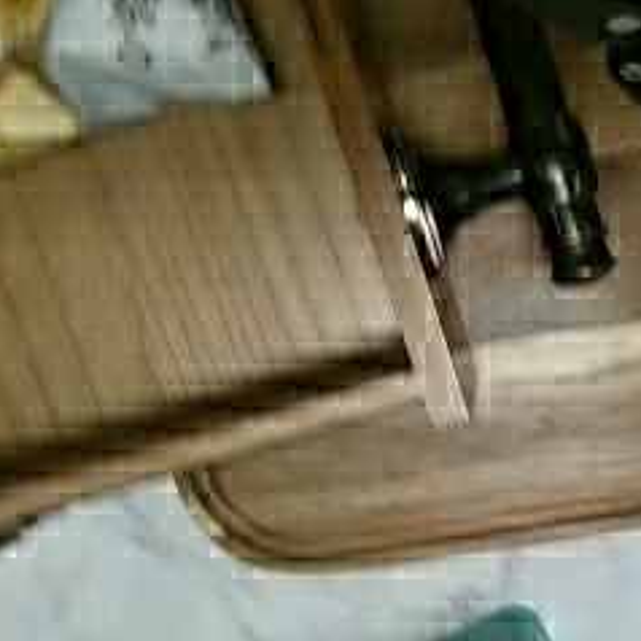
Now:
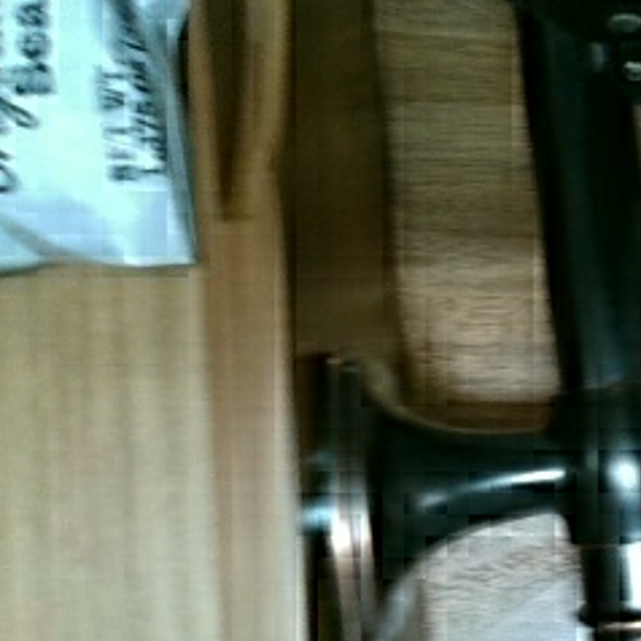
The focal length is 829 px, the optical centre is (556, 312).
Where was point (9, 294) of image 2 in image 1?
[133, 138]
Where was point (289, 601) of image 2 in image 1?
[405, 243]
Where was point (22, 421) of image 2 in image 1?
[166, 218]
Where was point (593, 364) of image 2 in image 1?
[527, 115]
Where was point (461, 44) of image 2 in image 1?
out of view
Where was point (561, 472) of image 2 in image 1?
[520, 177]
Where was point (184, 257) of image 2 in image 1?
[265, 91]
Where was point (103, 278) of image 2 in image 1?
[194, 118]
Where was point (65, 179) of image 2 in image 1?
[182, 52]
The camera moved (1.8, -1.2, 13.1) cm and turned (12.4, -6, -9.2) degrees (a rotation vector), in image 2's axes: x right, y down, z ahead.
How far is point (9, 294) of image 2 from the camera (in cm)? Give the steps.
Match in image 1: (133, 138)
Lens distortion: small
Without the rotation = (133, 138) rotated by (-12.4, 6, 9.2) degrees = (264, 269)
Parallax in x = 264 - 9 = 255 px
Pixels from centre = 264 - 556 = -292 px
Depth = (focal length * move right - pixels from centre * move ahead) / parallax = (829 * 1.8 - (-292) * 13.1) / 255 = (1492.2 - (-3825.2)) / 255 = 5317.4 / 255 = 20.9 cm
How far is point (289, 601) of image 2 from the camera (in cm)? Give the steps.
Match in image 1: (405, 243)
Lens distortion: small
Without the rotation = (405, 243) rotated by (-12.4, 6, 9.2) degrees = (491, 406)
Parallax in x = 491 - 289 = 202 px
Pixels from centre = 491 - 556 = -65 px
Depth = (focal length * move right - pixels from centre * move ahead) / parallax = (829 * 1.8 - (-65) * 13.1) / 202 = (1492.2 - (-851.5)) / 202 = 2343.7 / 202 = 11.6 cm
